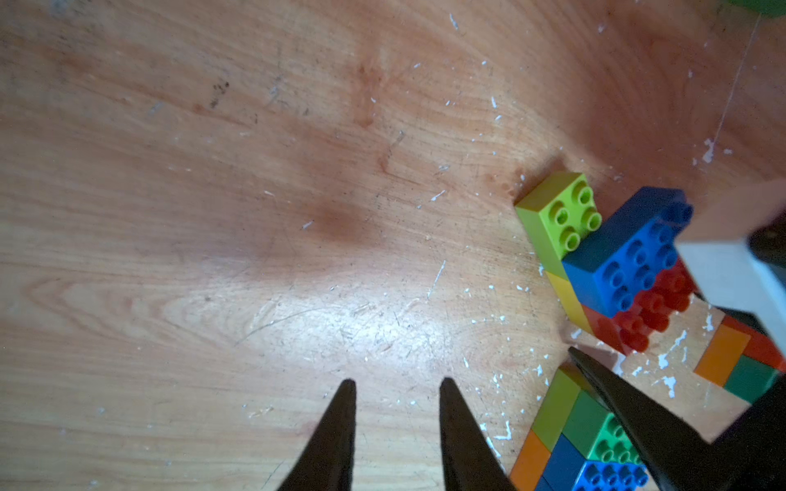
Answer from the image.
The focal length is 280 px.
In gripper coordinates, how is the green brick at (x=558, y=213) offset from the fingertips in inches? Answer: right: 3.2, then up: 1.4, then forward: 2.7
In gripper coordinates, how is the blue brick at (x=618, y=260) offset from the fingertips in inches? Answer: right: 4.3, then up: 0.7, then forward: 2.2
